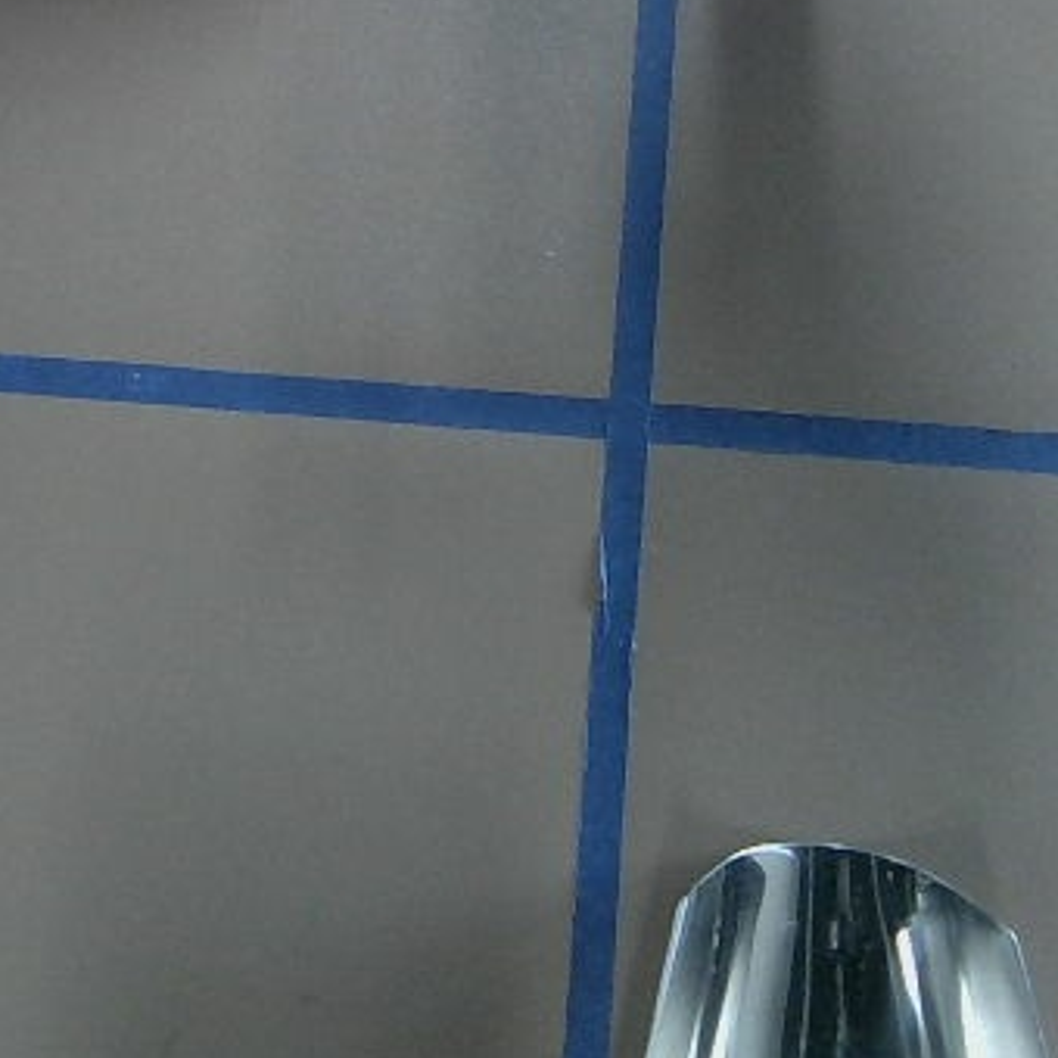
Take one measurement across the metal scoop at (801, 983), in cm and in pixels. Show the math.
Actual size: about 7.9 cm
Opposite edges: (661, 983), (1028, 983)
Size in pixels = 1028 - 661 = 367 px
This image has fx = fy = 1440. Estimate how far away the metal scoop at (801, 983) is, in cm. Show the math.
Distance = focal length * actual size / size in pixels = 1440 * 7.9 / 367 = 31.0 cm
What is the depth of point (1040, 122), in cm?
36.3
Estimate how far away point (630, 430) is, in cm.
35.1
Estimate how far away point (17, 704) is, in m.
0.344
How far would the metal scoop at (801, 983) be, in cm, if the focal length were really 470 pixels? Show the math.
Distance = focal length * actual size / size in pixels = 470 * 7.9 / 367 = 10.1 cm
